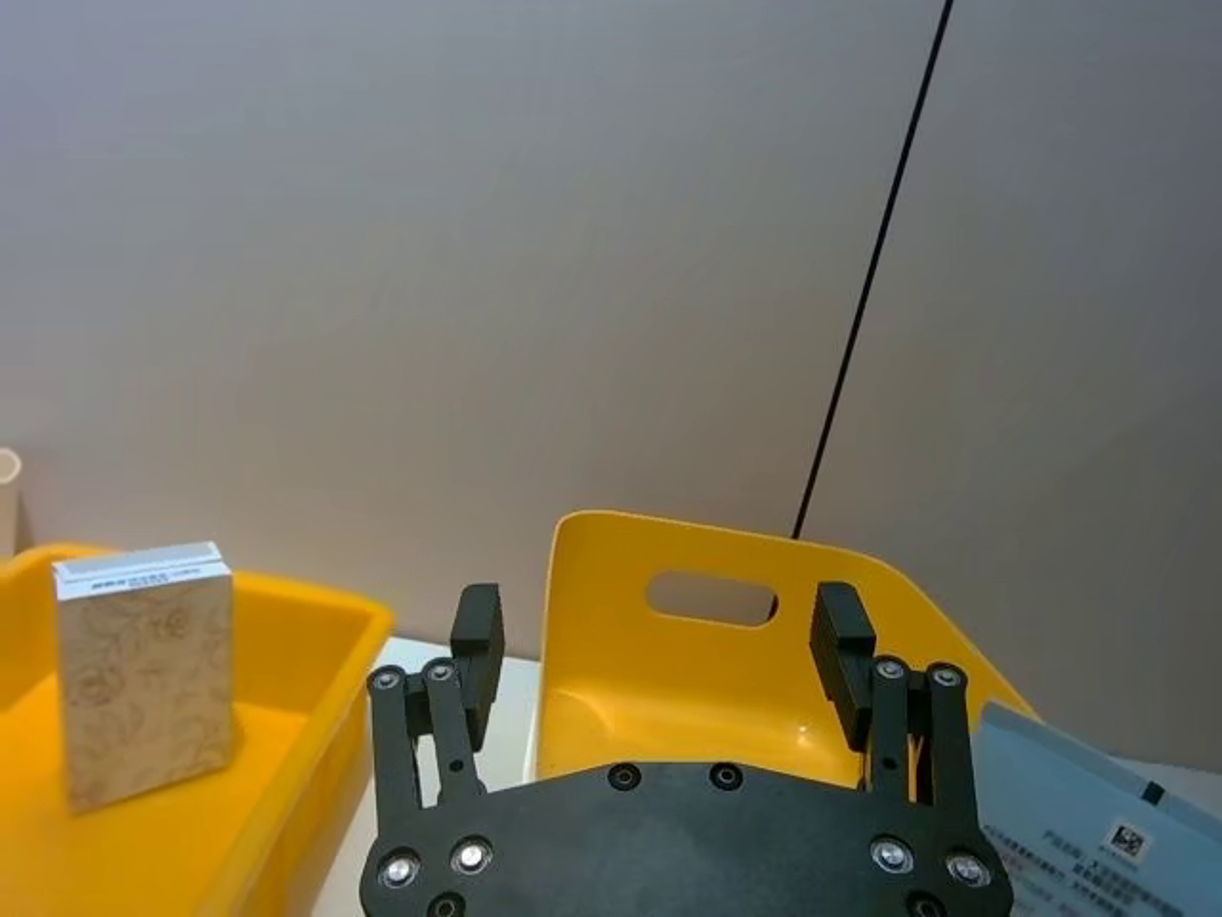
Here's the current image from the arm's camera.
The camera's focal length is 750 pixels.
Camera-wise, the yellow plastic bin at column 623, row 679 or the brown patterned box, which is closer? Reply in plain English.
The brown patterned box is nearer the lens.

